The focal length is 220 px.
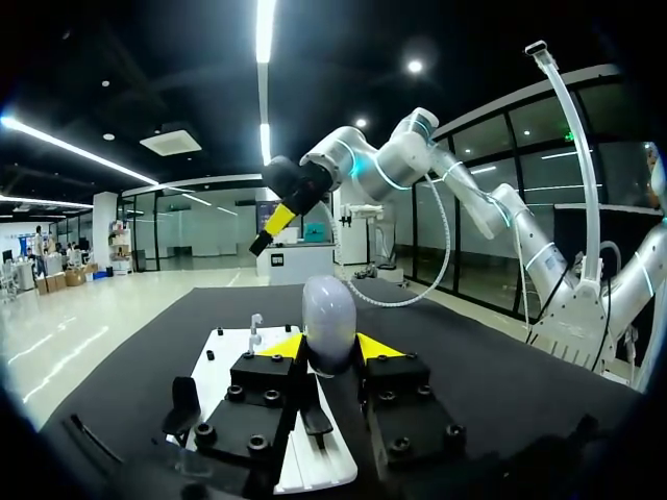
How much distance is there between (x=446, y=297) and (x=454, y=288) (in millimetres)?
211

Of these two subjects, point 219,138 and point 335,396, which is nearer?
point 335,396

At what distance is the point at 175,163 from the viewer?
10.383ft

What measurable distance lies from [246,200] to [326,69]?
335.5cm

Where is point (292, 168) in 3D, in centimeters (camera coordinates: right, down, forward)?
(-7.5, -14.4, 34.5)

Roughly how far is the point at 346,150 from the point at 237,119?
9.823 ft

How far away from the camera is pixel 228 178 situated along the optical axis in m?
4.138

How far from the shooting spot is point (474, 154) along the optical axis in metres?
2.083

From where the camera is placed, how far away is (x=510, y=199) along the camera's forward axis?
48.3cm

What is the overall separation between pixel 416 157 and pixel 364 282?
0.454 metres

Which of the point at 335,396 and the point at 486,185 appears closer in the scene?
the point at 335,396

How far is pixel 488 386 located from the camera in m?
0.170

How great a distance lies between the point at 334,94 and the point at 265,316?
2.675 meters

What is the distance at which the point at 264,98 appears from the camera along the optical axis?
189.5cm

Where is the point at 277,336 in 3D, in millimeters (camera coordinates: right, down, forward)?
(-97, 137, 335)

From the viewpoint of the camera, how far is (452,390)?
0.183m

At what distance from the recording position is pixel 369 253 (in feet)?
14.108

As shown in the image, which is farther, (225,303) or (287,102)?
(287,102)

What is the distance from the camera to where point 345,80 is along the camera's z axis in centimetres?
188.8

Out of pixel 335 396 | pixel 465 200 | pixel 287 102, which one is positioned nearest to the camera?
pixel 335 396

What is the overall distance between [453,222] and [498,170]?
94.3 cm

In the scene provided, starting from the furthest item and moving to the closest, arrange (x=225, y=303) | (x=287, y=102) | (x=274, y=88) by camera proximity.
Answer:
(x=287, y=102) → (x=274, y=88) → (x=225, y=303)

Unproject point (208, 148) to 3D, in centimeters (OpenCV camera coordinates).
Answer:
(-223.2, -184.0, 304.6)
